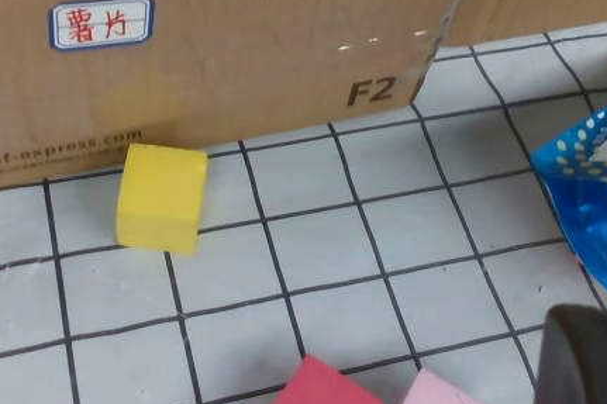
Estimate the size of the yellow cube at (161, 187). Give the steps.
Real size ≈ 4.6 cm
Edges: (154, 248), (167, 148)
Size in pixels = √((167 − 154)² + (248 − 148)²) = 101 px
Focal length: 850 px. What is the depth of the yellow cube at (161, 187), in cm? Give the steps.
Depth = focal length × real size / size in pixels = 850 × 4.6 / 101 = 38.7 cm
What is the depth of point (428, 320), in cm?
38.7
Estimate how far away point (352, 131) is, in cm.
44.1
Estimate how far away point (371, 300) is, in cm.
38.9
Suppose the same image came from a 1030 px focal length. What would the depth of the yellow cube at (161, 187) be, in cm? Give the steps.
Depth = focal length × real size / size in pixels = 1030 × 4.6 / 101 = 46.9 cm
